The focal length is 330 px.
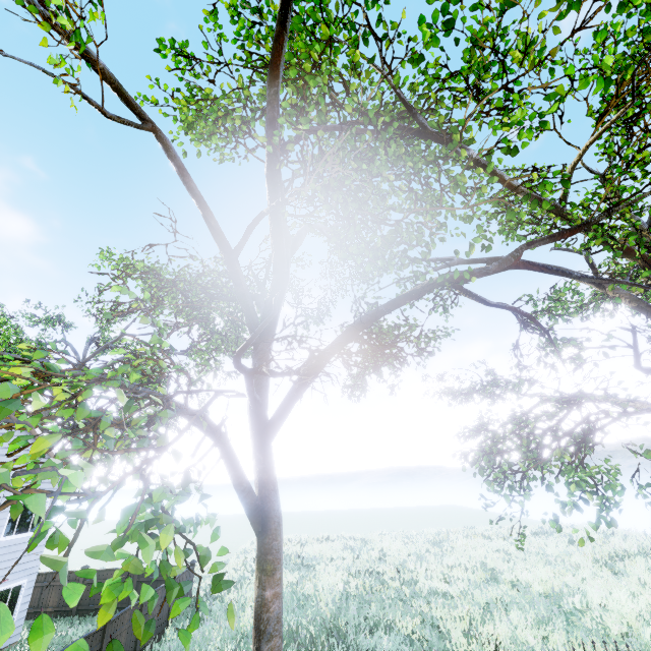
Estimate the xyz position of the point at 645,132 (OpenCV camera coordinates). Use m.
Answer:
(7.82, -4.71, 7.96)

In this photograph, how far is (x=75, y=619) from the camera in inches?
608

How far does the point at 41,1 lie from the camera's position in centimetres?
500

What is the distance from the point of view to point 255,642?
5.27 metres

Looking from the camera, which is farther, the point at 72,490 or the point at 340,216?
the point at 340,216

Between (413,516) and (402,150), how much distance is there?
60.4 m

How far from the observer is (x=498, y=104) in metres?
3.63

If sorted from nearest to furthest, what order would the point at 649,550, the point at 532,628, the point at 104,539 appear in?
the point at 532,628 → the point at 649,550 → the point at 104,539

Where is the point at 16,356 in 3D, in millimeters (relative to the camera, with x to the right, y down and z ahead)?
(-6280, 631, 6621)

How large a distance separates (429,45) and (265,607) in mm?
8057

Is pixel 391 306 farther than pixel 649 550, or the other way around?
pixel 649 550

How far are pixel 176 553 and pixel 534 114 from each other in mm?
5755

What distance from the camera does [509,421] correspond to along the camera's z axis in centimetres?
792

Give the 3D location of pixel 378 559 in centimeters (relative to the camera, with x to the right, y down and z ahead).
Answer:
(397, 1743, 2420)

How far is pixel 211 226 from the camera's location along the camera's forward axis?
22.8 ft

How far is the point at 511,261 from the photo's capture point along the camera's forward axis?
5473 millimetres

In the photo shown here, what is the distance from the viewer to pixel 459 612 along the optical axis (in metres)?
14.2

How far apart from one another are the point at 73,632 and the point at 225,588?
64.5ft

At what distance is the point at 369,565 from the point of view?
2108cm

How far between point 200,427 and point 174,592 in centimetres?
480

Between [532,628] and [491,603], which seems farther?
[491,603]

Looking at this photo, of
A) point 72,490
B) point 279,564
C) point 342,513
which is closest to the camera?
point 72,490

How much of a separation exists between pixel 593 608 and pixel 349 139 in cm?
2055
